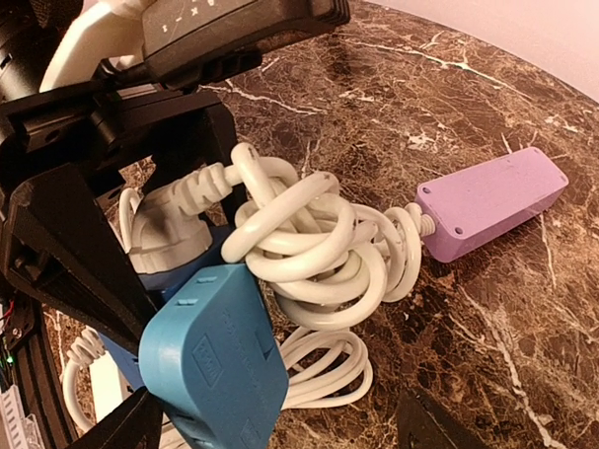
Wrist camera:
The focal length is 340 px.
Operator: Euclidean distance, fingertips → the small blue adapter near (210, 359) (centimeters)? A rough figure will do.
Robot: I'd put it at 3 centimeters.
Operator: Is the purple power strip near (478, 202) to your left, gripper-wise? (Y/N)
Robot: N
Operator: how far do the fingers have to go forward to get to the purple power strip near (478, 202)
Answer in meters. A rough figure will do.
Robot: It's 0.13 meters.
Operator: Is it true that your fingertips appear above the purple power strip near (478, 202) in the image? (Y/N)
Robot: N.
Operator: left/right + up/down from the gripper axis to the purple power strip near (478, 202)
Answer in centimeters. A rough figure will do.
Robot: It's 14 centimeters right and 2 centimeters up in the gripper's frame.
